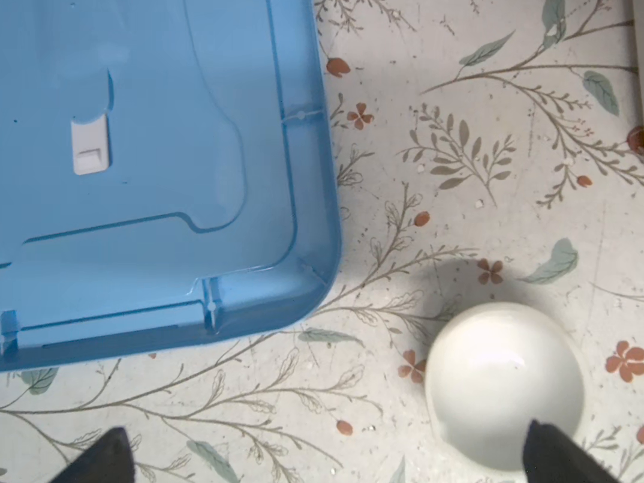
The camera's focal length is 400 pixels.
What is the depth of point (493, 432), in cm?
17.6
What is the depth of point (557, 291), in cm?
18.5
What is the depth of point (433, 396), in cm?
16.8
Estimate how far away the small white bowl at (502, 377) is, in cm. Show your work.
Physical span ≈ 6.4 cm
Edge pixels: (427, 406), (579, 368)
Span in pixels = √((579 - 427)² + (406 - 368)²) = 157 px
Distance = focal length · physical span / span in pixels = 400 · 6.4 / 157 = 16.3 cm
